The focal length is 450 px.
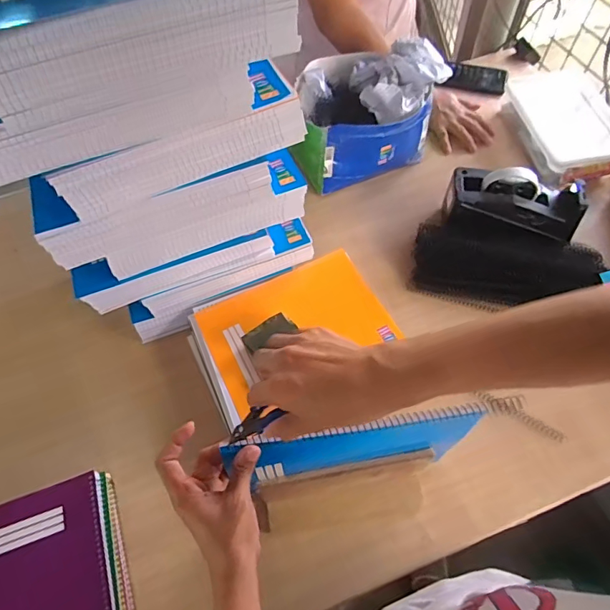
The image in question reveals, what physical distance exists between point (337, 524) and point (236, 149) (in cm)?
46.3

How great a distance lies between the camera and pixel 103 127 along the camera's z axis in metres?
0.385

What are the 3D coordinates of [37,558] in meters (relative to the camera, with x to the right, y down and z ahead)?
(-0.305, 0.288, 0.509)

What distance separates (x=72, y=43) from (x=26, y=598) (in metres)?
0.557

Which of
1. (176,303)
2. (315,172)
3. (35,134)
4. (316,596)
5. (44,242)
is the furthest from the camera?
(315,172)

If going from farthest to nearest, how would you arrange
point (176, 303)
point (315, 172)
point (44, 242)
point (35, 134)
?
point (315, 172), point (176, 303), point (44, 242), point (35, 134)

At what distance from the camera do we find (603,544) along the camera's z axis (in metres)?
1.284

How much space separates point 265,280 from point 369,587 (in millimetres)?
430

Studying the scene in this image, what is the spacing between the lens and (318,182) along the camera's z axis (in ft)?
2.726

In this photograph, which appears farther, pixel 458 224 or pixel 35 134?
pixel 458 224

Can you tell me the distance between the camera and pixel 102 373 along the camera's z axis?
0.717m

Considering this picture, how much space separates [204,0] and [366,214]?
519 mm

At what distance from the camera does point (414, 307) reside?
725 millimetres

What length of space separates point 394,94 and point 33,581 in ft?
2.727

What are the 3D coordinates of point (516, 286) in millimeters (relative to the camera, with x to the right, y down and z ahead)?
(330, -29, 720)

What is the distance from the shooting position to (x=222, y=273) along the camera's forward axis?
25.31 inches

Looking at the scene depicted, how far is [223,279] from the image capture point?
651mm

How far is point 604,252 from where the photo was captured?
0.886 m

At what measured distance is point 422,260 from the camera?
0.765 meters

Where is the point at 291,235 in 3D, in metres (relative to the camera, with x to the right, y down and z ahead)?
(-0.020, -0.102, 0.659)

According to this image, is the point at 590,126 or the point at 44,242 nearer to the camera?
the point at 44,242

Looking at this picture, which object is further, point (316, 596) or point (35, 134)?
point (316, 596)

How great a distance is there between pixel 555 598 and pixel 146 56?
44.5cm
